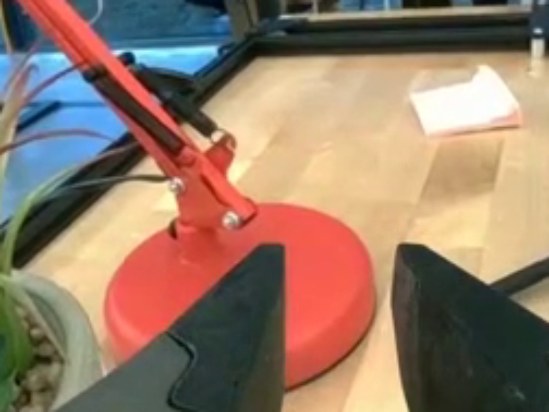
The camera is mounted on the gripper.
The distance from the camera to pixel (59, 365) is 0.19 metres.
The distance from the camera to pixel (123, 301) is 0.38 metres.
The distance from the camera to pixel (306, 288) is 0.36 metres.
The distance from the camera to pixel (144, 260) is 0.41 metres.
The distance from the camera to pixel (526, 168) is 0.51 metres.
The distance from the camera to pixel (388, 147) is 0.57 metres.
